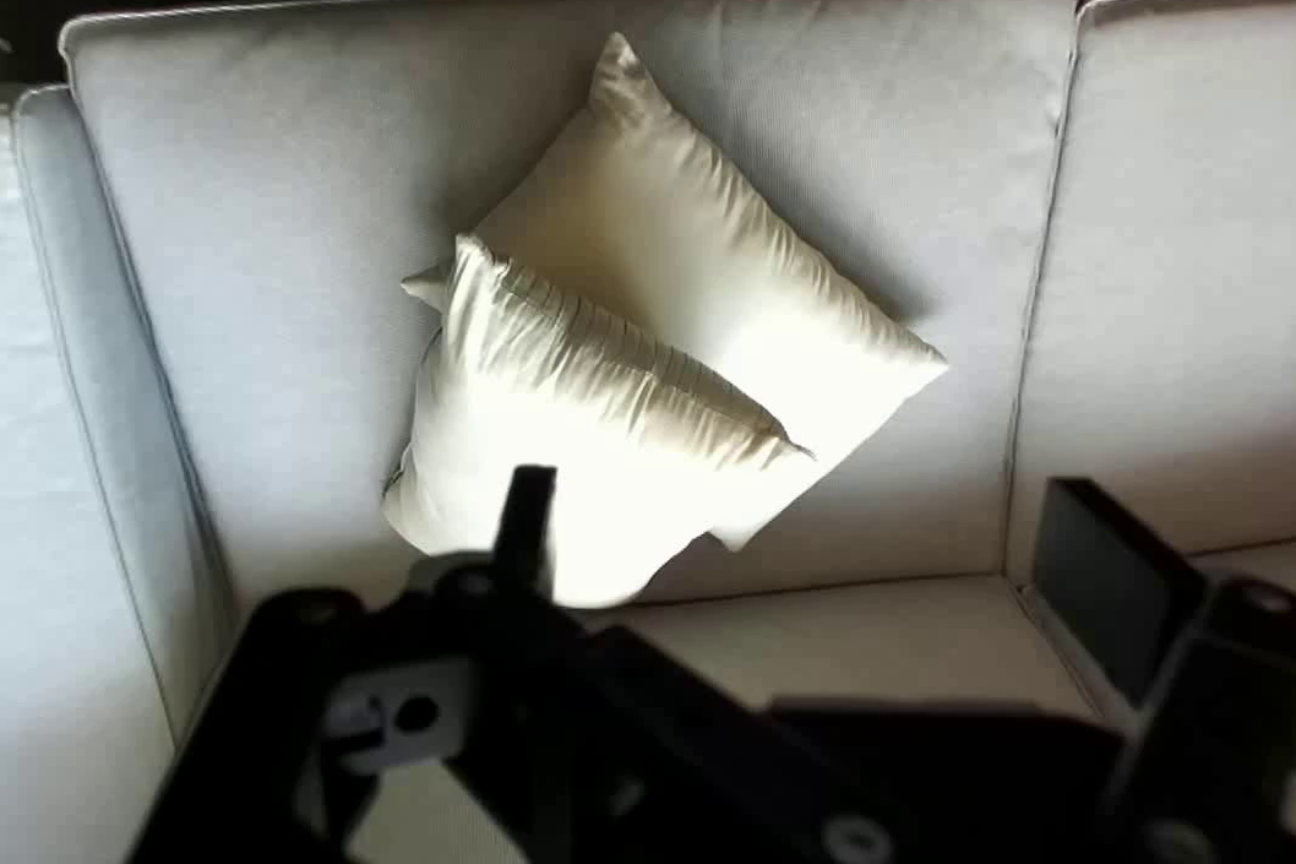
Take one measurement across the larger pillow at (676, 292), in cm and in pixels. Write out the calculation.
Actual size ≈ 36.8 cm
Endpoints: (541, 158), (842, 458)
Apparent size = √((842 − 541)² + (458 − 158)²) = 425 px
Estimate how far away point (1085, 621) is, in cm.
14.4
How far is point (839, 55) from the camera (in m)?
0.800
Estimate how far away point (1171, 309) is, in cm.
92.8
